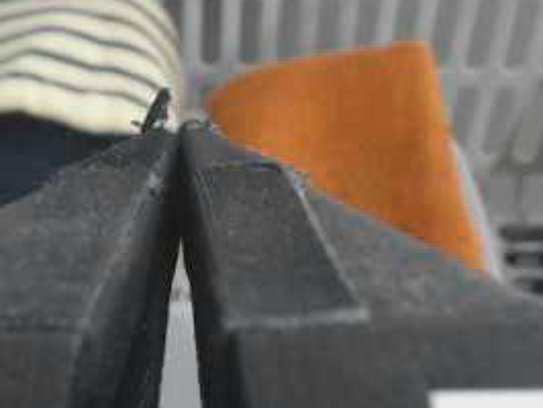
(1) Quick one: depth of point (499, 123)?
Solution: Roughly 562 mm.
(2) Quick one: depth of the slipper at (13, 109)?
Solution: Roughly 389 mm.
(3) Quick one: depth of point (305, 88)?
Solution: Roughly 448 mm.
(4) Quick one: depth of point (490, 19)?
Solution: Roughly 540 mm.
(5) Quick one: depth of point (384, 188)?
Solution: Roughly 412 mm.
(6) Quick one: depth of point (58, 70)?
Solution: Roughly 404 mm.
